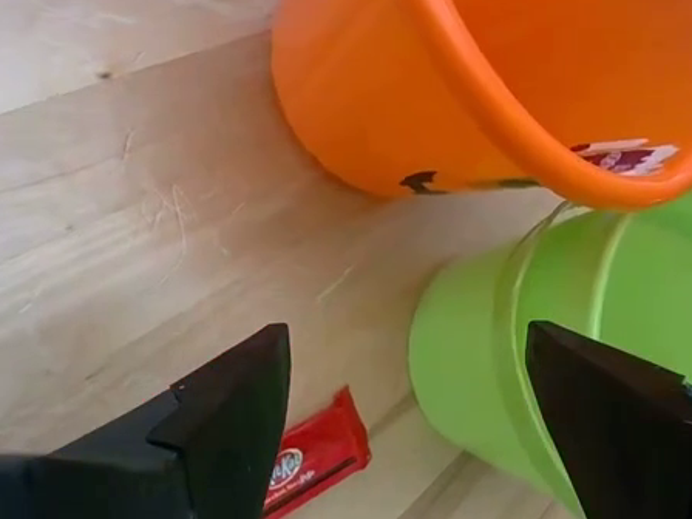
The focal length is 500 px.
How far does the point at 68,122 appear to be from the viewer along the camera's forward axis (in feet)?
0.624

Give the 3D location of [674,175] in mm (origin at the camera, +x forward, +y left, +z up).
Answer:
(154, -104, 27)

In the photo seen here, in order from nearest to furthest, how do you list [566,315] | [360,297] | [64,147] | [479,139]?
[479,139] → [566,315] → [64,147] → [360,297]

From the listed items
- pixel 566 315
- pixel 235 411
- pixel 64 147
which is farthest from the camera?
pixel 64 147

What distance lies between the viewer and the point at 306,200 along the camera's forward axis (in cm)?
23.6

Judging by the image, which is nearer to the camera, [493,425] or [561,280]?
[561,280]

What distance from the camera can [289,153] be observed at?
234mm

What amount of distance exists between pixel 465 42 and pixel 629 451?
0.280 feet

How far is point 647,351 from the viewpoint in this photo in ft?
0.860

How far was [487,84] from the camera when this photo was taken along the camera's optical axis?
0.111 m

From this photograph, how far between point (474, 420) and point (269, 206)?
131 mm

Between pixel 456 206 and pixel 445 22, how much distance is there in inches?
7.15

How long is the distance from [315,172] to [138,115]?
80 millimetres

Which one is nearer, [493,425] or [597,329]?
[597,329]

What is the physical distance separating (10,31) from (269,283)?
0.442ft

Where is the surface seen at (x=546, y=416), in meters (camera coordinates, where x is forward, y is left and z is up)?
(0.096, -0.039, -0.031)

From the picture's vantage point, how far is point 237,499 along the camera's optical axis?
0.248 ft

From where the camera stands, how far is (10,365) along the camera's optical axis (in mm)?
175

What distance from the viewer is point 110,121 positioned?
0.197 m

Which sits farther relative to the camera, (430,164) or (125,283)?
(125,283)

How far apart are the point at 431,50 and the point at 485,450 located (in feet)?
0.589

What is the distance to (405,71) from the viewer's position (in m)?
0.134

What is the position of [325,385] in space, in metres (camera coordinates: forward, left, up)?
(0.233, 0.010, -0.058)
